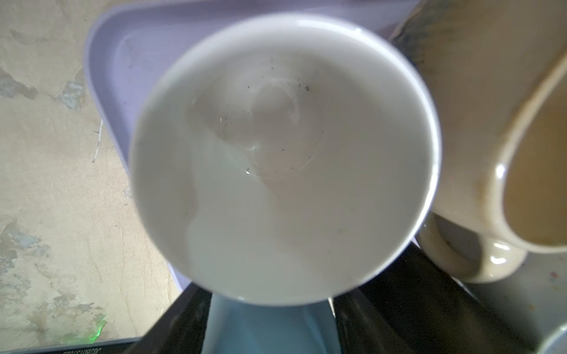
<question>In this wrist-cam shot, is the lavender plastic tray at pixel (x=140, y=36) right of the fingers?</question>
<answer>No</answer>
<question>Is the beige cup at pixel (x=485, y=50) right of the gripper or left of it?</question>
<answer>Should be right.</answer>
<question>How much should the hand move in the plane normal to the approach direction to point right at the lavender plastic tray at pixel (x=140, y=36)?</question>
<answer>Move the gripper 7.2 centimetres left and 10.1 centimetres up.</answer>
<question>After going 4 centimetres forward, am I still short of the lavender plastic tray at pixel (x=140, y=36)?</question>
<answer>Yes</answer>
